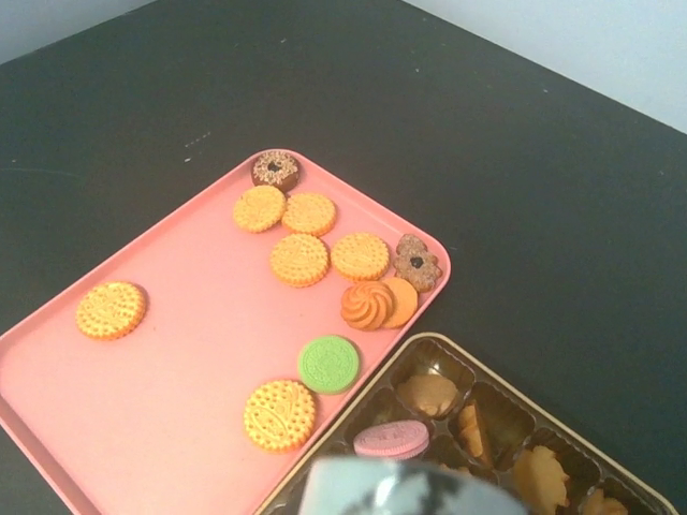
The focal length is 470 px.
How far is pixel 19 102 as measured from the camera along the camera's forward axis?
1.677ft

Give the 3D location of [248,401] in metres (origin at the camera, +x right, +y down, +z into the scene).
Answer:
(-0.063, 0.096, 0.313)

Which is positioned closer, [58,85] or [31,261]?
[31,261]

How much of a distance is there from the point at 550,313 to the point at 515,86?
1.004 feet

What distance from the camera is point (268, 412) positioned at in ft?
1.016

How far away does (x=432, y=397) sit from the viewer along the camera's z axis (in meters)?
0.294

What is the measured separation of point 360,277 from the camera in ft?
1.218

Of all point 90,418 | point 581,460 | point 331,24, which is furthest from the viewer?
point 331,24

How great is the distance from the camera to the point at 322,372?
327mm

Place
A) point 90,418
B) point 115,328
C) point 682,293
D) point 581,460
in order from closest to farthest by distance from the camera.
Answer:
point 581,460 < point 90,418 < point 115,328 < point 682,293

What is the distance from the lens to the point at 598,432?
314 millimetres

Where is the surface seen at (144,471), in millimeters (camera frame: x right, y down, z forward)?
(-126, 136, 299)

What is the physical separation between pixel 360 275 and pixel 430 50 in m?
0.357

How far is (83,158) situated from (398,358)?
1.219 feet

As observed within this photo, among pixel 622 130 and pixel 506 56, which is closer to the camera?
pixel 622 130

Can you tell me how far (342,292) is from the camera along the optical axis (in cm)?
37.3

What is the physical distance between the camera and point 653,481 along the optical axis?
11.63 inches

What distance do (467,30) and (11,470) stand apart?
2.251ft

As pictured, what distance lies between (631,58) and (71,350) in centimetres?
63.4

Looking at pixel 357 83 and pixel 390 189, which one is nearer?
pixel 390 189

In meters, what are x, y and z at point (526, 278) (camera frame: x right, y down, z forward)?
(0.156, 0.018, 0.386)

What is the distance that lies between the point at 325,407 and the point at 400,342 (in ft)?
0.243

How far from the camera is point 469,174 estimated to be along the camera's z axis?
1.496ft
